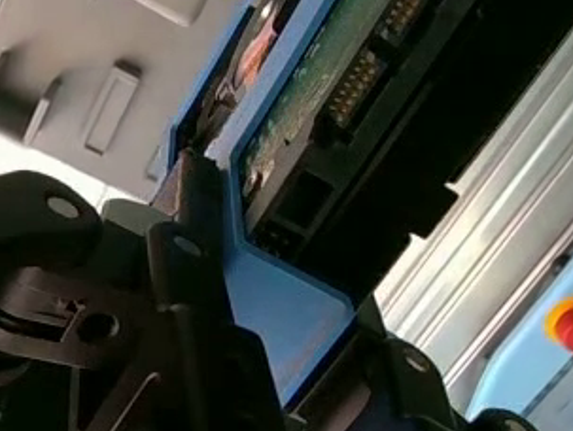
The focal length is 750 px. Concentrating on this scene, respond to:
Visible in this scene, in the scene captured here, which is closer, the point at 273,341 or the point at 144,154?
the point at 273,341

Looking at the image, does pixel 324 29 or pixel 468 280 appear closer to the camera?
pixel 324 29

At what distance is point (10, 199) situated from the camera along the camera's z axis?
10.4 centimetres

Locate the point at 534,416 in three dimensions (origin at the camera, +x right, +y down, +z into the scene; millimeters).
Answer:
(182, 149, 561)

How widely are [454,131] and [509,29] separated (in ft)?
0.059

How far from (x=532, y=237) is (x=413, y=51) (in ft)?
1.439

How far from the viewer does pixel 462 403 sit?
59.2 centimetres

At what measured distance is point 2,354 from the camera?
0.337 ft

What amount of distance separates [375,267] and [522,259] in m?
0.430

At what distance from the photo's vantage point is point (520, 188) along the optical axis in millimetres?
522

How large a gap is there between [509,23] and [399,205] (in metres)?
0.035

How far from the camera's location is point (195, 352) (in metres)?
0.091

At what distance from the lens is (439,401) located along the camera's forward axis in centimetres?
12.4

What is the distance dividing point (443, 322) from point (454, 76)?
0.452 metres

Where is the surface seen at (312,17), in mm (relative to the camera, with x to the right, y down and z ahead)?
(5, -40, 159)

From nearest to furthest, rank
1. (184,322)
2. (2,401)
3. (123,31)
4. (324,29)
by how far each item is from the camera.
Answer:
1. (184,322)
2. (324,29)
3. (123,31)
4. (2,401)

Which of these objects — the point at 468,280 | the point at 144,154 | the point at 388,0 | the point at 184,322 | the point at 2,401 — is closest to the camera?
the point at 184,322

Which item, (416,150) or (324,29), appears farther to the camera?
(324,29)

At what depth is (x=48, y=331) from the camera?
10.5 centimetres

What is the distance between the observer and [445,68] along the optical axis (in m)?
0.130

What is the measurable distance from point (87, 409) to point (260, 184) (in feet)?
0.200

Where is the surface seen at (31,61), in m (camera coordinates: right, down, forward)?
(-0.152, -0.092, 0.443)

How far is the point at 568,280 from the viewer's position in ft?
1.666
